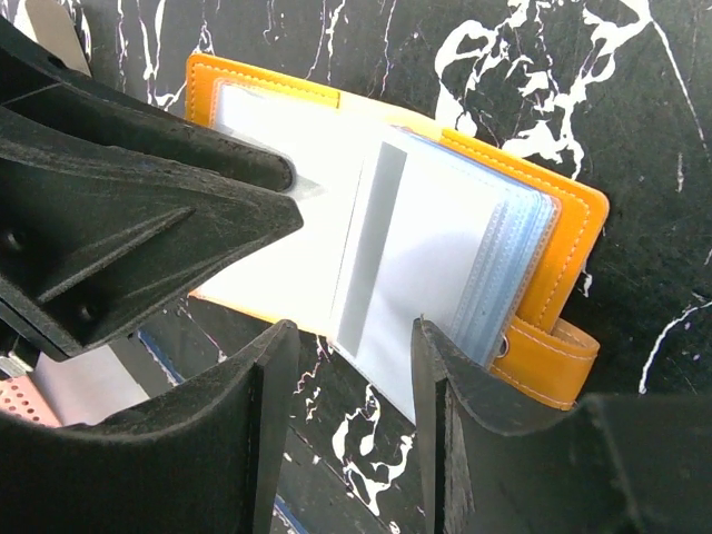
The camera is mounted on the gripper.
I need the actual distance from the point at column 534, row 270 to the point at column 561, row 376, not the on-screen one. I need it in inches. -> 1.3 in.
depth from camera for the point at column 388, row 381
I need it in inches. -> 7.1 in.
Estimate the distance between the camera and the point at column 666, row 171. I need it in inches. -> 4.7 in.
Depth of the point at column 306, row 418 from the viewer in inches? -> 10.1 in.
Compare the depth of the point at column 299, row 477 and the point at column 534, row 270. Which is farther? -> The point at column 299, row 477.
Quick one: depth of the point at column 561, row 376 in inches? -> 5.5 in.
